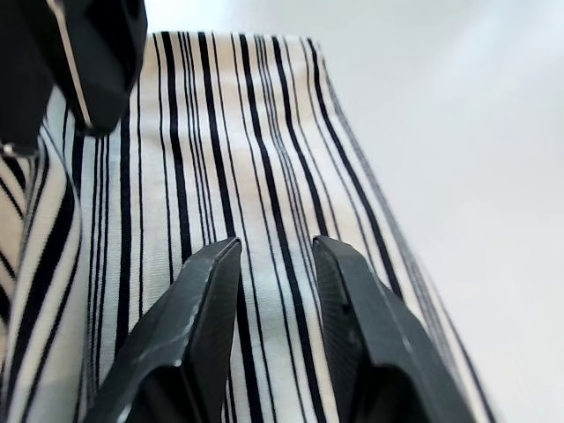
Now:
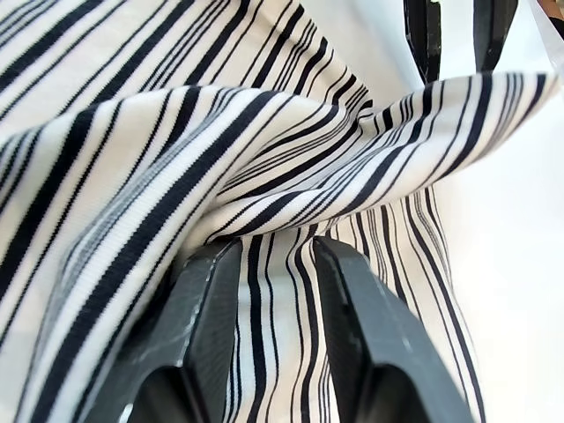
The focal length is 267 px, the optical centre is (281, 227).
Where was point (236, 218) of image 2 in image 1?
moved
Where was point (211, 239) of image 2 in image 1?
moved
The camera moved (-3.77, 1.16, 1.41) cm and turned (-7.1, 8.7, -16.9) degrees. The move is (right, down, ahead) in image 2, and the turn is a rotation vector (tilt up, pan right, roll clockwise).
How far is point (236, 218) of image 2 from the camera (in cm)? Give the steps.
In image 1: it moved, so can't triangulate
Depth ≈ 8.6 cm
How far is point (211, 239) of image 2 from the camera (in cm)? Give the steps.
In image 1: it moved, so can't triangulate
Depth ≈ 8.4 cm
